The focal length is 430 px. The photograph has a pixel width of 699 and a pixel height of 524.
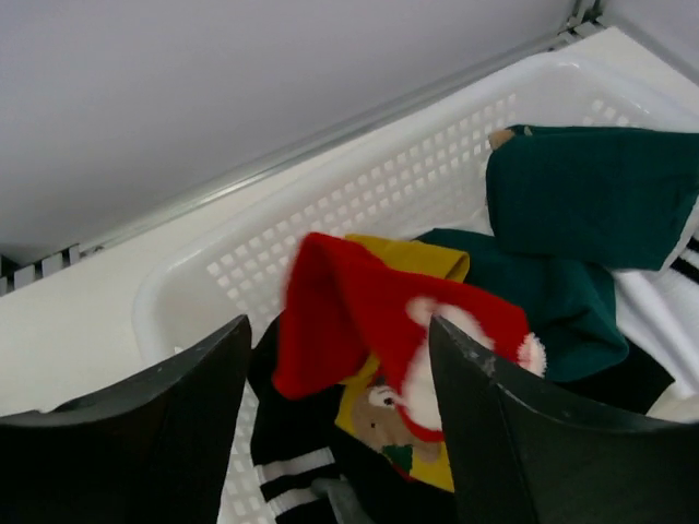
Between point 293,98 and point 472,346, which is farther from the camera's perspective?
point 293,98

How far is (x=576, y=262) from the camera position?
270mm

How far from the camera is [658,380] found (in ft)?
0.788

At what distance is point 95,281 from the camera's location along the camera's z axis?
39.4 cm

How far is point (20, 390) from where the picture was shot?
351 mm

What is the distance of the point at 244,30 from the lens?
376mm

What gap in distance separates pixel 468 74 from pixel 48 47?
15.39 inches

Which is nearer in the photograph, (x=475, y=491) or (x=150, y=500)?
(x=150, y=500)

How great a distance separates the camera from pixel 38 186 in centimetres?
41.5

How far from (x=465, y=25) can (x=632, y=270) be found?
0.336 metres

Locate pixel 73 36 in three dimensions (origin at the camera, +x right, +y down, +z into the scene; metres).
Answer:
(-0.215, -0.179, 0.330)

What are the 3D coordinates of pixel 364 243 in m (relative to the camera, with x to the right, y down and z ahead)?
(0.010, -0.015, 0.303)

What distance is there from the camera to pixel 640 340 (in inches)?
10.11

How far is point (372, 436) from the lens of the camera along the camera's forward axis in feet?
0.801

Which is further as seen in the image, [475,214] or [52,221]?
[52,221]

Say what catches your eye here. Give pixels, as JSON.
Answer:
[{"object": "red sock", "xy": [350, 295]}]

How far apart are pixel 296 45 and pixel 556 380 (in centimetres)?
36.4

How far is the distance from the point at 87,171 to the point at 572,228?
43.6cm
